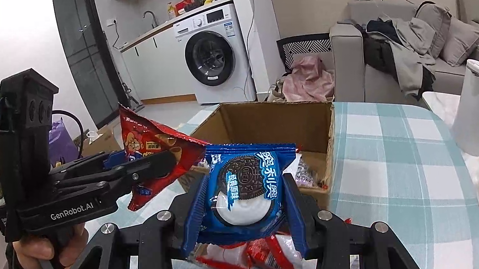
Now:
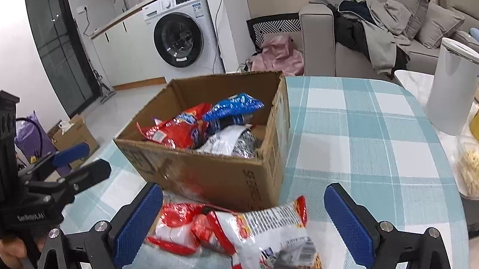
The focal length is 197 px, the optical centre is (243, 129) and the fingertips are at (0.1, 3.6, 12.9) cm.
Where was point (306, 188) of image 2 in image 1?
[350, 211]
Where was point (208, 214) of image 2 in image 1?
[267, 236]
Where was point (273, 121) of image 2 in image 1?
[331, 152]
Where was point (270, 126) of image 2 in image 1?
[330, 157]
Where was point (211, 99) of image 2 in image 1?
[262, 125]
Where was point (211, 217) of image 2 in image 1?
[270, 239]
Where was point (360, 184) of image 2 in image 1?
[396, 207]
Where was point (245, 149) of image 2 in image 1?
[303, 177]
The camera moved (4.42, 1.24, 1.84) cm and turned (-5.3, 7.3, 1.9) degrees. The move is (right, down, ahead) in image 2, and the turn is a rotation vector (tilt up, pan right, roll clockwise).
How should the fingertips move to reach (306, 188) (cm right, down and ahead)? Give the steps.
Same point in image 1: (350, 211)
Lens distortion: too large to triangulate
Depth: about 26.9 cm
Right of the camera: about 9.2 cm
Down from the camera: about 8.5 cm
From the fingertips = (right, down, depth) - fingertips = (9.2, 8.5, 26.9) - (0.1, 3.6, 12.9) = (9.1, 4.9, 14.0) cm
Between the fingers? no
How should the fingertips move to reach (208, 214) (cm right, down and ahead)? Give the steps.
Same point in image 1: (267, 236)
Lens distortion: too large to triangulate
Depth: about 20.5 cm
Right of the camera: about -3.9 cm
Down from the camera: about 9.6 cm
From the fingertips = (right, down, depth) - fingertips = (-3.9, 9.6, 20.5) - (0.1, 3.6, 12.9) = (-4.0, 6.0, 7.6) cm
Between the fingers? no
